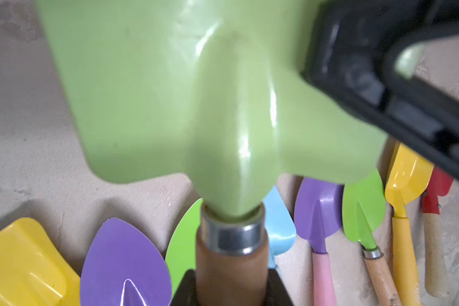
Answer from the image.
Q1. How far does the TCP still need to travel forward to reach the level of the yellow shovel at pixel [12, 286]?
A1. Looks like 0.055 meters.

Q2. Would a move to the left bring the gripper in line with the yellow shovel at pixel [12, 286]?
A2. yes

